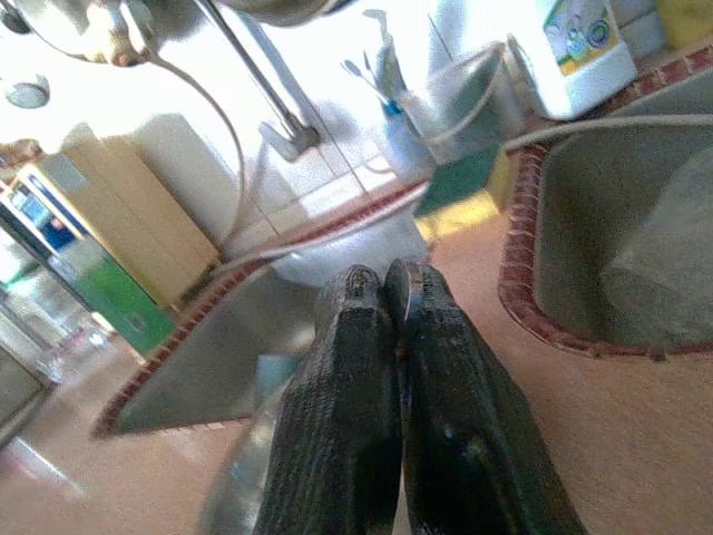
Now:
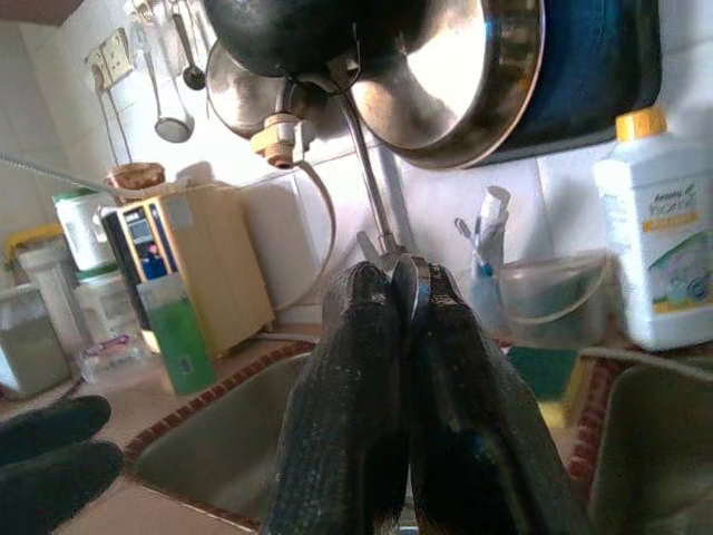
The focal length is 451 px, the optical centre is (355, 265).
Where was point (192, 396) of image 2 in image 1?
[155, 349]
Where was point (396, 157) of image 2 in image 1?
[261, 25]
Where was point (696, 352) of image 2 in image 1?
[616, 103]
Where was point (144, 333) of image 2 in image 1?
[94, 317]
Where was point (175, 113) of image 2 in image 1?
[22, 77]
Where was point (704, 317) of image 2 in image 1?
[611, 61]
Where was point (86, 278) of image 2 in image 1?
[10, 285]
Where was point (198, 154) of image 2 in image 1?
[69, 118]
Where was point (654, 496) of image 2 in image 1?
[609, 256]
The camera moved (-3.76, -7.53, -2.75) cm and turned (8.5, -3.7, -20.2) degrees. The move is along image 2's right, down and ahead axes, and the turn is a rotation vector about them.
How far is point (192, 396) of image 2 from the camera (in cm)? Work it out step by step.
Same point in image 1: (155, 349)
Lens distortion: small
Corrected for the turn = (155, 349) rotated by (-8.5, 3.7, 20.2) degrees = (155, 345)
Disparity in y = 345 - 396 = -51 px
Pixels from centre = 345 - 265 = 80 px
Depth = (focal length * move down - pixels from centre * move ahead) / disparity = (451 * (-7.53) - 80 * (-2.75)) / (-51) = (-3396.03 - (-220)) / (-51) = -3176.03 / (-51) = 62.3 cm
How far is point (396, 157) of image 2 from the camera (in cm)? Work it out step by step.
Same point in image 1: (261, 25)
Lens distortion: small
Corrected for the turn = (261, 25) rotated by (-8.5, 3.7, 20.2) degrees = (366, 94)
Disparity in y = 94 - 157 = -63 px
Pixels from centre = 94 - 265 = -171 px
Depth = (focal length * move down - pixels from centre * move ahead) / disparity = (451 * (-7.53) - (-171) * (-2.75)) / (-63) = (-3396.03 - 470.25) / (-63) = -3866.28 / (-63) = 61.4 cm
